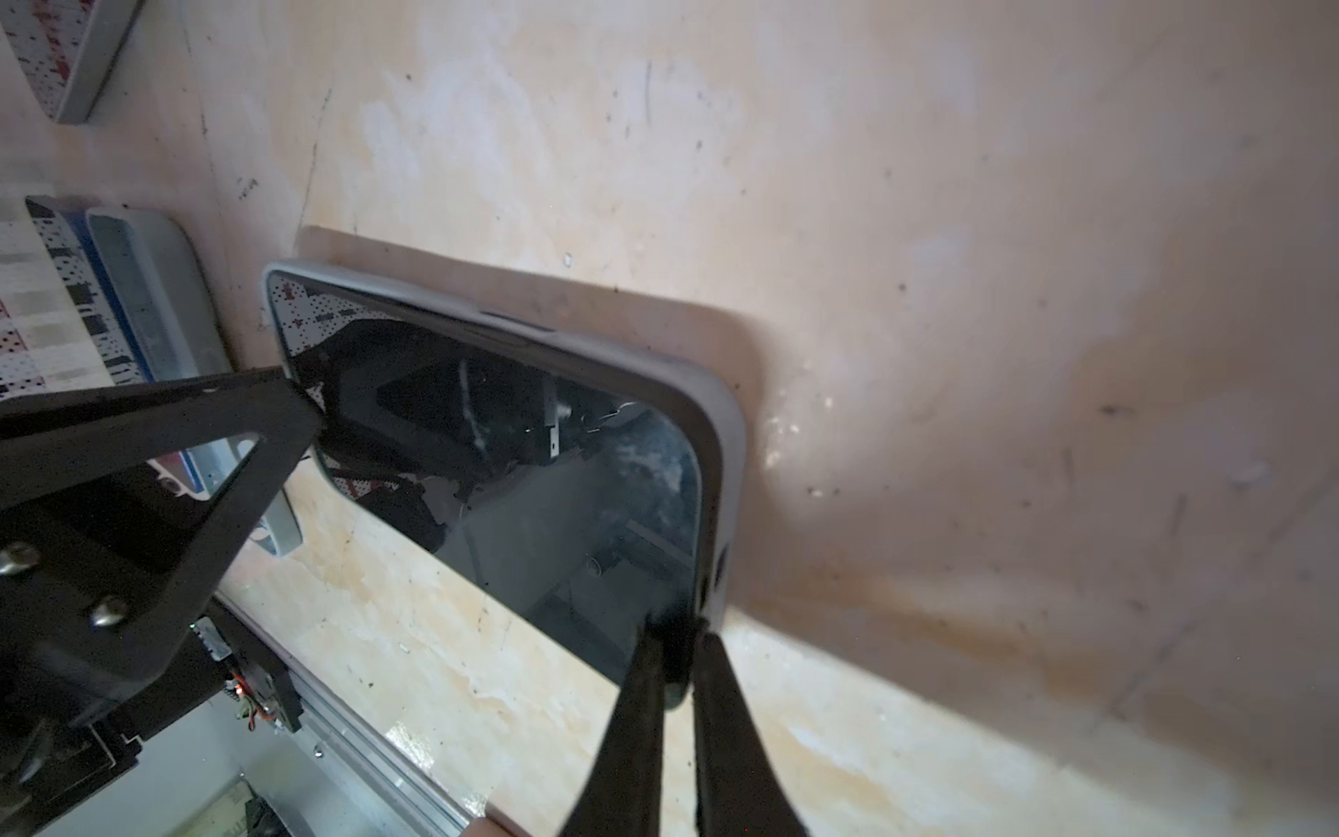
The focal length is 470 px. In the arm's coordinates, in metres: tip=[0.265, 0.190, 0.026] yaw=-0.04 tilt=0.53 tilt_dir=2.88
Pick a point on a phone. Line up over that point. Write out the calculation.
Phone: at (546, 451)
Where the gripper would land: (710, 616)
Gap right in the picture ≈ -0.031 m
Gap up in the picture ≈ 0.040 m
Picture right, in the arm's axes = (cos(yaw), sin(yaw)) = (cos(-0.04), sin(-0.04)) = (0.999, -0.040)
Picture up, in the arm's axes = (-sin(yaw), cos(yaw)) = (0.040, 0.999)
Move = gap right × picture right + gap up × picture up = -0.031 × (0.999, -0.040) + 0.040 × (0.040, 0.999) = (-0.029, 0.041) m
Target = tip + move = (0.265, 0.190) + (-0.029, 0.041) = (0.236, 0.231) m
Distance to move = √((-0.029)² + 0.041²) = 0.050 m
Lined up before the move (within 0.02 m)? 0.050 ≥ 0.02, so no
